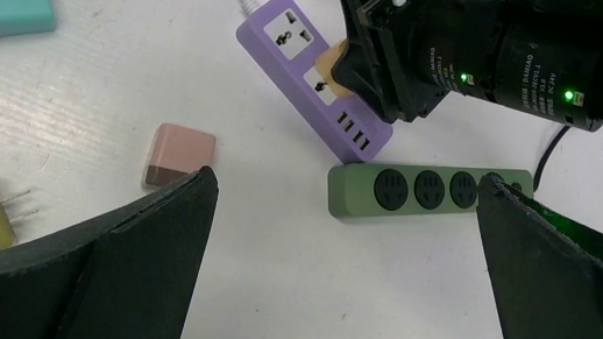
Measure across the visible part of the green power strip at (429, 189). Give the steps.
True size ≈ 4.4 cm
Edges: (429, 167), (431, 213)
Apparent size = √((431 − 429)² + (213 − 167)²) = 46 px
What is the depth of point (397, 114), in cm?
31.3
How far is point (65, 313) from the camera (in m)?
0.075
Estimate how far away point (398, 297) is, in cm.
42.7
